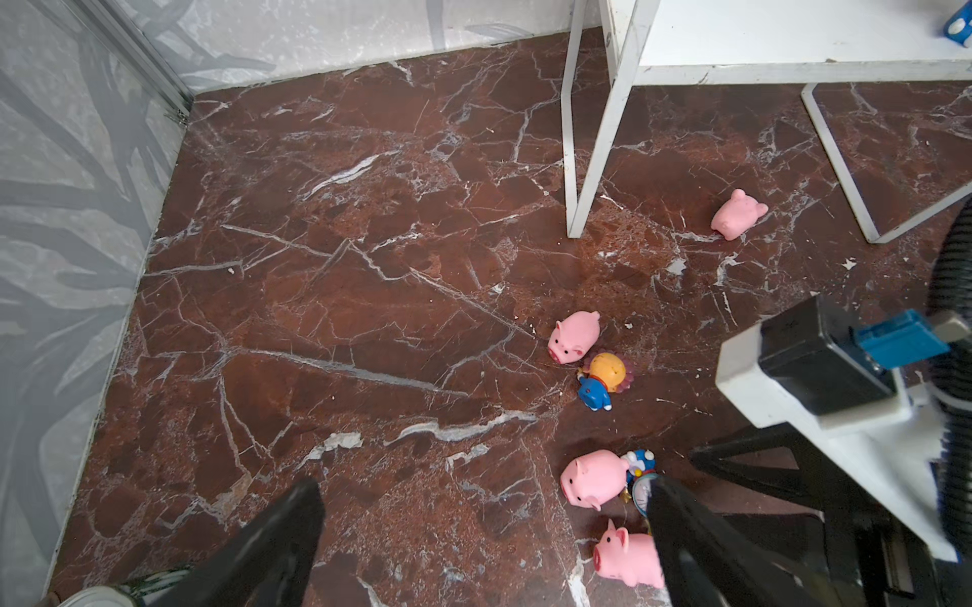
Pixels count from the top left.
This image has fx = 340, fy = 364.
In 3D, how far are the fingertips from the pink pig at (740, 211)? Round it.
about 36 centimetres
